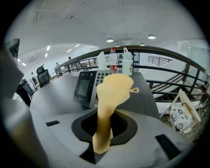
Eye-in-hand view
Question: What's the camera depth reading for the spot at x=134, y=99? Give it in meters.
Answer: 0.188 m

Question: I'm wondering how far the cloth at x=110, y=93 is from the spot at x=144, y=82. Give it in meters.
Answer: 0.321 m

Question: Depth estimate for the cloth at x=110, y=93, please. Give it in meters.
Answer: 0.095 m

